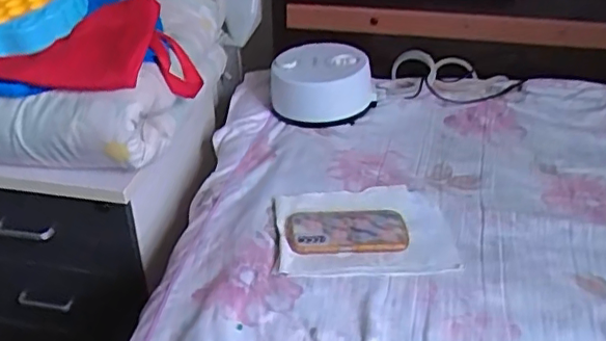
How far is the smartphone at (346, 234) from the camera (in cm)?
85.8
